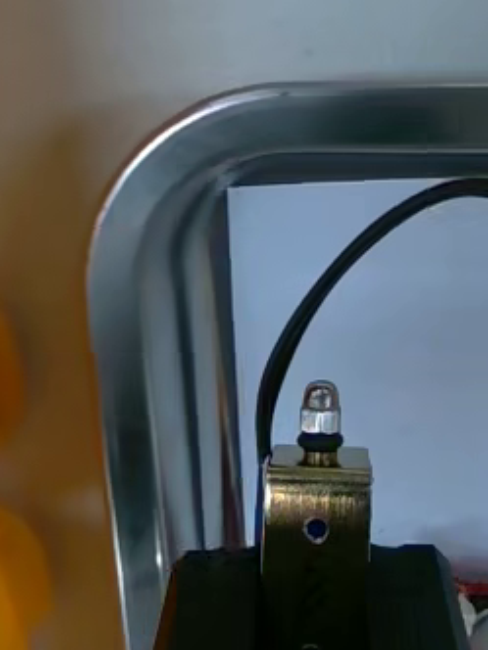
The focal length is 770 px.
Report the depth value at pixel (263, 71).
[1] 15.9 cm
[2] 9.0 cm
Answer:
1
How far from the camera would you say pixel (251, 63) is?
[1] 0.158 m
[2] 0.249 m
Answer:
1
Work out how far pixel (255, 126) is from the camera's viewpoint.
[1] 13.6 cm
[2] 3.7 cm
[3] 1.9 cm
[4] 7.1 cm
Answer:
1
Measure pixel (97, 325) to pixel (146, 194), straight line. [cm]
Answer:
2.8 cm
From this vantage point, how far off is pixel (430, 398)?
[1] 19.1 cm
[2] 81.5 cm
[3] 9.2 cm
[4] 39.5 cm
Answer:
1
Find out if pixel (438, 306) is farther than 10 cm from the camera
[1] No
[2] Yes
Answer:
2
